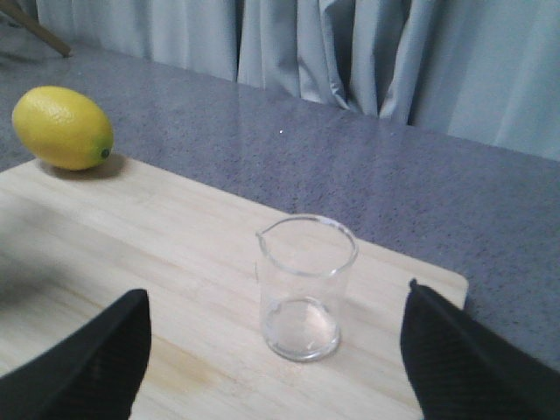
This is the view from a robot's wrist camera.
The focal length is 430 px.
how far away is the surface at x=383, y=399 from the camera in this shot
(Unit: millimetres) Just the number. 207
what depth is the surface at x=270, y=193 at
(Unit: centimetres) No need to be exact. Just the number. 40
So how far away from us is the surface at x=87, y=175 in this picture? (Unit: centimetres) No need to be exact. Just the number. 37
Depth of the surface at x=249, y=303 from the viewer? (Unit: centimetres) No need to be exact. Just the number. 25
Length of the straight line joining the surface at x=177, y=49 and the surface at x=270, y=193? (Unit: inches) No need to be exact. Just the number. 18
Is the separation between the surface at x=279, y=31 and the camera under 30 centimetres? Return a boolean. false
